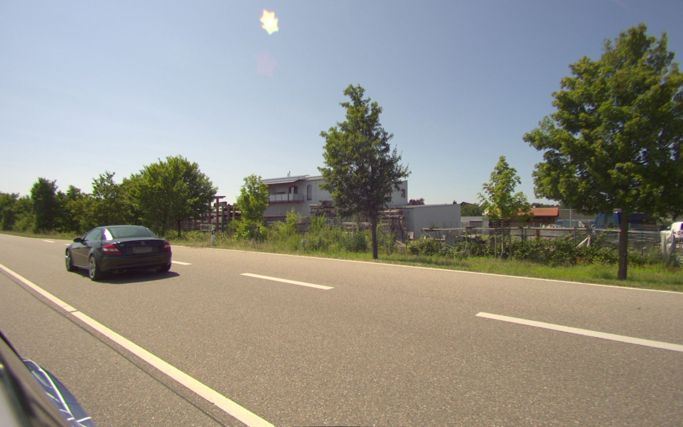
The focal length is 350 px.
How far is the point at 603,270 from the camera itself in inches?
558

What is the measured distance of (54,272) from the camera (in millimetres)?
10239

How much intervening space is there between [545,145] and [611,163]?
2010mm

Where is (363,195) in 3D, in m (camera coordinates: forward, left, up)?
(16.64, -1.29, 0.78)

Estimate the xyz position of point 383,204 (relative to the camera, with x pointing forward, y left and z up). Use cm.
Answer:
(1627, -217, 36)

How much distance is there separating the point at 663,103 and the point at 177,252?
12.9 metres

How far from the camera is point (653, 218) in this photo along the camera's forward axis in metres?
10.3

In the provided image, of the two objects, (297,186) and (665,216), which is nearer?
(665,216)

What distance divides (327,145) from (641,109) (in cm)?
1150

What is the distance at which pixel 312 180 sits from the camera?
5896 cm

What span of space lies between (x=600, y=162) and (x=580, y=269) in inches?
248

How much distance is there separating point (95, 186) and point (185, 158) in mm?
9134

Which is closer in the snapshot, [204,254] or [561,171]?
[204,254]

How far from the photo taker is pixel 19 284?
26.8ft

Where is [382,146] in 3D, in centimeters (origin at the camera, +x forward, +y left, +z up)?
(1742, -228, 313)

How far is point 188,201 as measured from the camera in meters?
30.5

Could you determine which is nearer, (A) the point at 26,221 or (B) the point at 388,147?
(B) the point at 388,147

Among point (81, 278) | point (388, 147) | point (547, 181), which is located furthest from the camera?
point (388, 147)

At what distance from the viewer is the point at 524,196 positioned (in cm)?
1841

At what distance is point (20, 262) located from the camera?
12786 millimetres

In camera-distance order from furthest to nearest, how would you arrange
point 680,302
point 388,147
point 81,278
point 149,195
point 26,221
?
point 26,221
point 149,195
point 388,147
point 81,278
point 680,302

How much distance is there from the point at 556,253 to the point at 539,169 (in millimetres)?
7472

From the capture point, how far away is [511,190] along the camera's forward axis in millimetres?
17898
